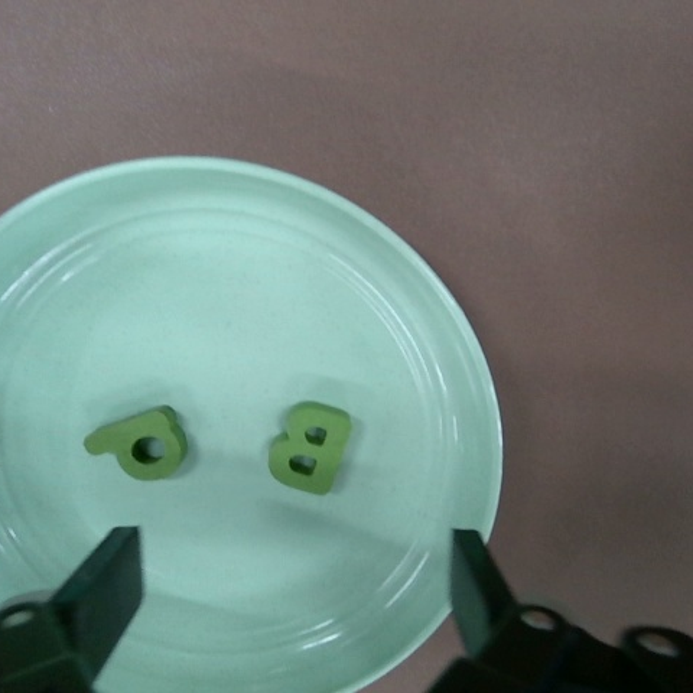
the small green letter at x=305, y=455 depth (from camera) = 194 mm
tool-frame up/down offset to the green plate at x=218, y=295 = 79 mm up
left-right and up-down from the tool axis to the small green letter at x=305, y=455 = 1 mm right, 24 mm up
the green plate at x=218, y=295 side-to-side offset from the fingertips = 28 mm left
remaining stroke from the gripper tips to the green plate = 34 mm
